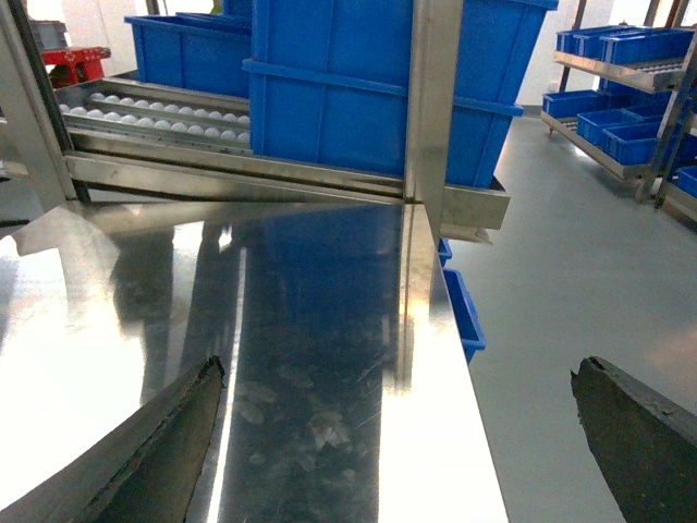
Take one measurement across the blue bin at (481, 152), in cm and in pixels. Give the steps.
Actual size: about 14.9 cm
Opposite edges: (477, 186), (489, 102)
Apparent size = sqrt((489 - 477)^2 + (186 - 102)^2) = 85 px
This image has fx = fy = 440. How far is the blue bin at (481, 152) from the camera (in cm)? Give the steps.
Distance = focal length * actual size / apparent size = 440 * 14.9 / 85 = 77.1 cm
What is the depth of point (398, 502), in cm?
28.7
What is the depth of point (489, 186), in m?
0.81
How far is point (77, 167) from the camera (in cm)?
73.1
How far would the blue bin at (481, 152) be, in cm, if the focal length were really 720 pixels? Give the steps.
Distance = focal length * actual size / apparent size = 720 * 14.9 / 85 = 126.2 cm
